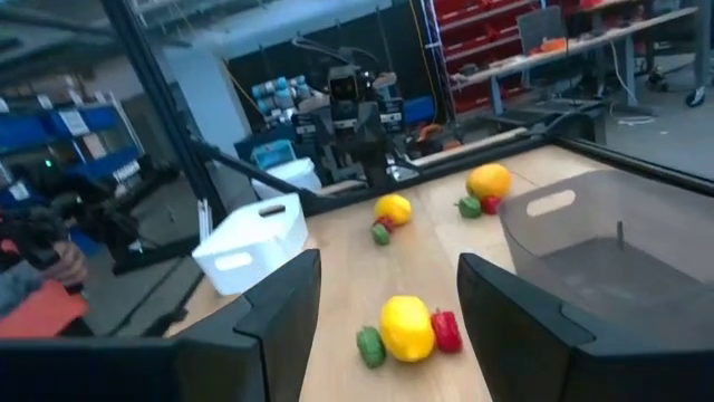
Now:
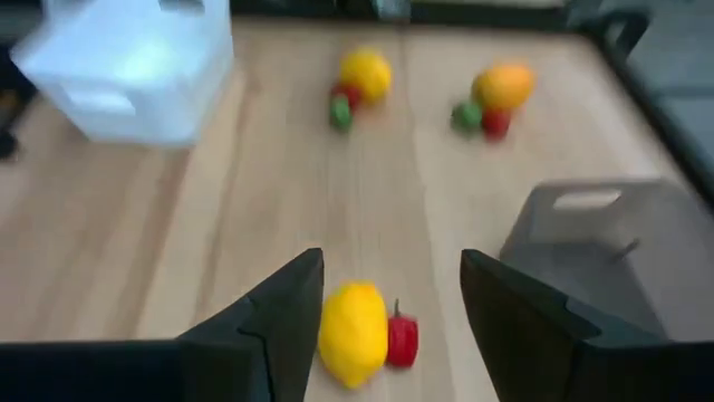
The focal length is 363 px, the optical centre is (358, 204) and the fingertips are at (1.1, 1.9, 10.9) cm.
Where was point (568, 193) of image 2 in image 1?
[531, 201]
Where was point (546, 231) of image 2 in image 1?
[540, 239]
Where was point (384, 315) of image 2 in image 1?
[423, 308]
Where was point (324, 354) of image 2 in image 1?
[385, 339]
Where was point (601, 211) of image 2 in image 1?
[571, 207]
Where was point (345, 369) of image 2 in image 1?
[401, 341]
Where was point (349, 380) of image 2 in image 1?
[407, 351]
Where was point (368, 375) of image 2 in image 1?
[423, 351]
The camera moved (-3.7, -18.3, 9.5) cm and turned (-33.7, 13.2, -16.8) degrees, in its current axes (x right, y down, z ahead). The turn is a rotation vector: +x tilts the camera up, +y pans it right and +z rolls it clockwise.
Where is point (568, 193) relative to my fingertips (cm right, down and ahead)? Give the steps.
Same point in image 1: (531, 201)
Lens distortion: small
Corrected for the turn = (531, 201) rotated by (33.7, -13.2, 16.8) degrees = (480, 18)
Parallax in y = 18 - 193 = -175 px
Pixels from centre = 18 - 204 = -186 px
Depth = (focal length * move down - pixels from centre * move ahead) / parallax = (363 * (-18.3) - (-186) * 9.5) / (-175) = (-6642.9 - (-1767)) / (-175) = -4875.9 / (-175) = 27.9 cm
Right of the camera = (x - centre x) * depth / focal length = (568 - 358) * 27.9 / 363 = 16.1 cm
Down from the camera = (y - centre y) * depth / focal length = (193 - 204) * 27.9 / 363 = -0.8 cm
From the fingertips = (right, down, depth) - fingertips = (16.1, -0.8, 27.9) - (1.1, 1.9, 10.9) = (15.0, -2.7, 17.0) cm
If I closed now, would that point be between the fingertips? no
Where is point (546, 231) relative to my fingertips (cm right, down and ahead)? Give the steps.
Same point in image 1: (540, 239)
Lens distortion: small
Corrected for the turn = (540, 239) rotated by (33.7, -13.2, 16.8) degrees = (469, 61)
Parallax in y = 61 - 231 = -170 px
Pixels from centre = 61 - 204 = -143 px
Depth = (focal length * move down - pixels from centre * move ahead) / parallax = (363 * (-18.3) - (-143) * 9.5) / (-170) = (-6642.9 - (-1358.5)) / (-170) = -5284.4 / (-170) = 31.1 cm
Right of the camera = (x - centre x) * depth / focal length = (546 - 358) * 31.1 / 363 = 16.1 cm
Down from the camera = (y - centre y) * depth / focal length = (231 - 204) * 31.1 / 363 = 2.3 cm
From the fingertips = (right, down, depth) - fingertips = (16.1, 2.3, 31.1) - (1.1, 1.9, 10.9) = (15.0, 0.4, 20.2) cm
If I closed now, would that point be between the fingertips? no
